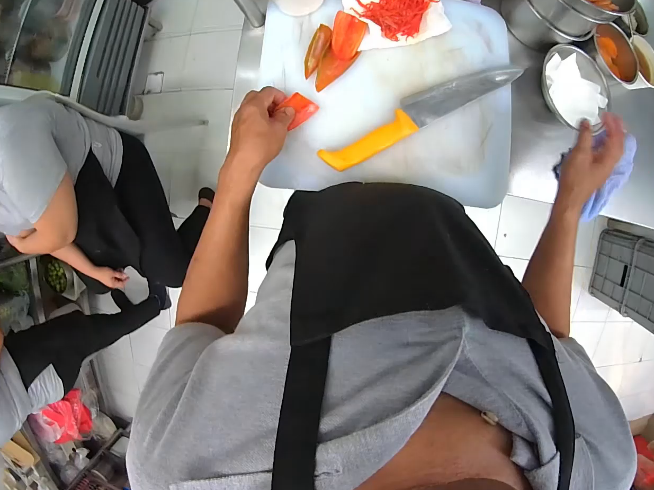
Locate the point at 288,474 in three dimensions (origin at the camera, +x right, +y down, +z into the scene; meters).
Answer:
(-0.018, 0.115, 0.132)

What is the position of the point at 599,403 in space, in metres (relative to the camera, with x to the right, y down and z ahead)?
(0.208, 0.122, 0.158)

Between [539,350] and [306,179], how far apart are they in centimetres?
37.8

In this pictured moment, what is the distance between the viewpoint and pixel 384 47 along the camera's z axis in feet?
1.35

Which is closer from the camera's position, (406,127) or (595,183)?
(595,183)

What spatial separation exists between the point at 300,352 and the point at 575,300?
1763 mm

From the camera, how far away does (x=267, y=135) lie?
1.225 ft

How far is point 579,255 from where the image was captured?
1.28 meters

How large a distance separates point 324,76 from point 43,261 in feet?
5.51

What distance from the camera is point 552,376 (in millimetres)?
172

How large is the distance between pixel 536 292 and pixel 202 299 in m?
0.43

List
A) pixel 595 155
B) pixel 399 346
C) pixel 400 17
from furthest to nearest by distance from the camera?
pixel 400 17 → pixel 595 155 → pixel 399 346

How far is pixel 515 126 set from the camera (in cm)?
45.0

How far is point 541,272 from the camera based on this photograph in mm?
365

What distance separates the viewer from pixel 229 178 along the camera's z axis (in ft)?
1.22

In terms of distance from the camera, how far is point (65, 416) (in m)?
0.96

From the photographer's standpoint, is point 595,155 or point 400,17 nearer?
point 595,155

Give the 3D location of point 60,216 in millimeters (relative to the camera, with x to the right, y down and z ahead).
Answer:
(-582, -60, 533)

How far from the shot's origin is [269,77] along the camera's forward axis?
432 millimetres

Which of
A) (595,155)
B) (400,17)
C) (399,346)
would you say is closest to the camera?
(399,346)

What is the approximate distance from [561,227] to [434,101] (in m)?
0.25

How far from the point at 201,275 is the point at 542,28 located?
25.60 inches
